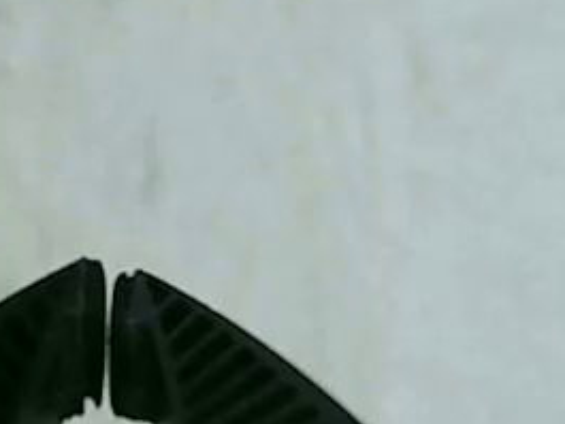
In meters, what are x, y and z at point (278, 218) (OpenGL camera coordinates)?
(-0.001, -0.001, -0.195)

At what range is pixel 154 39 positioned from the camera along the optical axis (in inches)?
7.77

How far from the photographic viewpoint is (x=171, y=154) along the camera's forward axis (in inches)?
7.56

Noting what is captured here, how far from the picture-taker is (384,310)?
19.7 cm

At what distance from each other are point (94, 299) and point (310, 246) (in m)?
0.08

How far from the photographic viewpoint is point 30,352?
0.11 meters

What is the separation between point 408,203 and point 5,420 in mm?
120

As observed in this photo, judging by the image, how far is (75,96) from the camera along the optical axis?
0.19m

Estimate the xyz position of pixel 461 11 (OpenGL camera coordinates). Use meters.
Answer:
(0.039, 0.045, -0.222)

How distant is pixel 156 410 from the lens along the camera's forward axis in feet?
0.38

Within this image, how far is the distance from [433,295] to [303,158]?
0.121 ft

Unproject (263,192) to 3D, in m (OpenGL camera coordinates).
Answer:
(-0.004, 0.004, -0.196)

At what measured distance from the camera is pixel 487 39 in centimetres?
22.2

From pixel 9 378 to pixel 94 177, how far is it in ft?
0.27

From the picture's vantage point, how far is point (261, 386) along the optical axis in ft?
0.36

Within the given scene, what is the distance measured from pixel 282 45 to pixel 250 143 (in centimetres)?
2.4

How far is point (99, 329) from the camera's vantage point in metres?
0.13
